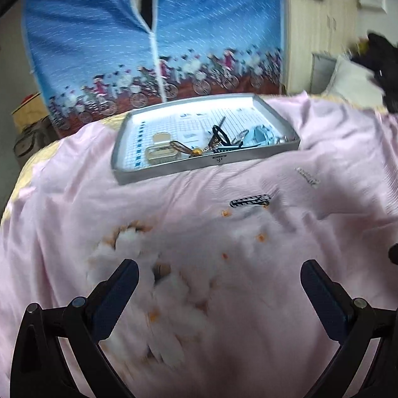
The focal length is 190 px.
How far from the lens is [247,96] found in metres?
0.466

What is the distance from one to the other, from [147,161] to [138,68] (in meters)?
0.855

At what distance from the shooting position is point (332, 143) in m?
0.322

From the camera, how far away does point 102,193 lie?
29.7 centimetres

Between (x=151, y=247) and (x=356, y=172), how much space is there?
359 mm

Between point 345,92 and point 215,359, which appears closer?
point 215,359

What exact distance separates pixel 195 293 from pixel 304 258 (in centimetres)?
11.4

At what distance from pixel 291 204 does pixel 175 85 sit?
98.8 centimetres

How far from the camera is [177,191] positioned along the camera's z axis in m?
0.292

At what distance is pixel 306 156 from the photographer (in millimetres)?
309

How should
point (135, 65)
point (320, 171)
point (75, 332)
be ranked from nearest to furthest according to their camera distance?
point (75, 332) → point (320, 171) → point (135, 65)

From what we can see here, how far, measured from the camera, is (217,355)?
0.118 metres

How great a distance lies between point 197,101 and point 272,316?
0.497 meters

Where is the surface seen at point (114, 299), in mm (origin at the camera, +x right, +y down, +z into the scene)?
(-39, 44, 73)

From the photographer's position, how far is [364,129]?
347mm

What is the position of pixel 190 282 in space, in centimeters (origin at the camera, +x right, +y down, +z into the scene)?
(-0.9, 7.3, 15.8)

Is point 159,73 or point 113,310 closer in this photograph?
point 113,310

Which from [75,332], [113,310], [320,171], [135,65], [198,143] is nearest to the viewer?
[75,332]

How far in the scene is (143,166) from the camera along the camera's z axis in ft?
1.004

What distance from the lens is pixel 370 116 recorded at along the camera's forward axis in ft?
1.253

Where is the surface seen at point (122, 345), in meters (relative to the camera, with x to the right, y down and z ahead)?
(-0.068, 0.120, 0.117)

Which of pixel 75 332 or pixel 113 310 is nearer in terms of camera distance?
pixel 75 332

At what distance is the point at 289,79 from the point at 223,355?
4.785ft
